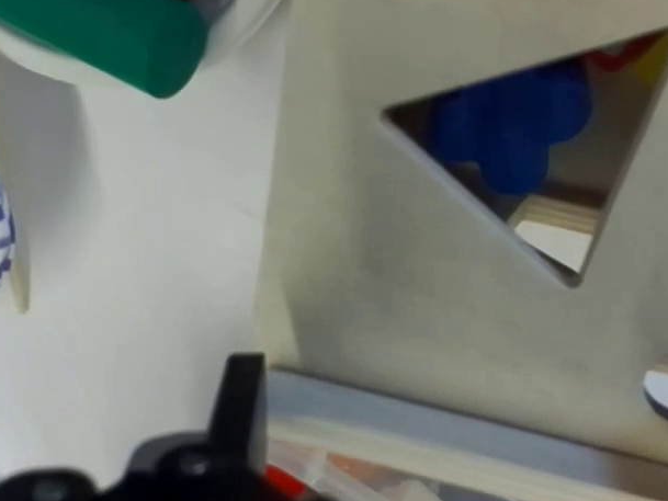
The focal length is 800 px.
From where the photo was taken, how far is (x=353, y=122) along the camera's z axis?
0.507 ft

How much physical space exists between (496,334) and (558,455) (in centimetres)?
3.2

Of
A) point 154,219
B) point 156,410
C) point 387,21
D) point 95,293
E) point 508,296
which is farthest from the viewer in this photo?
point 156,410

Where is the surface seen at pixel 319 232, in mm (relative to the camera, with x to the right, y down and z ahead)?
(-3, -4, 168)

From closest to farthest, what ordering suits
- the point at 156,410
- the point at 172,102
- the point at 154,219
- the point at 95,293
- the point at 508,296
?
the point at 508,296
the point at 172,102
the point at 154,219
the point at 95,293
the point at 156,410

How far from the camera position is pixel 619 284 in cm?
15.8

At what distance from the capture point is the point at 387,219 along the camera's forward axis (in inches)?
6.43

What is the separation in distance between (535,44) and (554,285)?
0.159 ft

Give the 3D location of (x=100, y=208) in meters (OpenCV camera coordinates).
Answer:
(-0.093, -0.016, 0.322)

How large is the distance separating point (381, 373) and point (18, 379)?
0.260 metres

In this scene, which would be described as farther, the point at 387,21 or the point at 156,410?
the point at 156,410

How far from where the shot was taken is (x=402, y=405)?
18.3 centimetres

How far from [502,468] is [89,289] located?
0.735 ft

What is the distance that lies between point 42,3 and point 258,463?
0.170 metres

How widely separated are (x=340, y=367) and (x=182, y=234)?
15.4 cm

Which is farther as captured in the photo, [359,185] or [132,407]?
[132,407]

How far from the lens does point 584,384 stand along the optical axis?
0.561 ft

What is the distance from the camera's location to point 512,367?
0.173m

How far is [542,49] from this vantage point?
0.140 m

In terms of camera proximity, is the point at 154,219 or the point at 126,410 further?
the point at 126,410

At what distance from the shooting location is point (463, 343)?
17.4cm

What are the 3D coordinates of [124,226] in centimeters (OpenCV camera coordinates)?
(-8.4, -1.0, 32.4)

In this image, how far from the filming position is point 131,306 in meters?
0.346
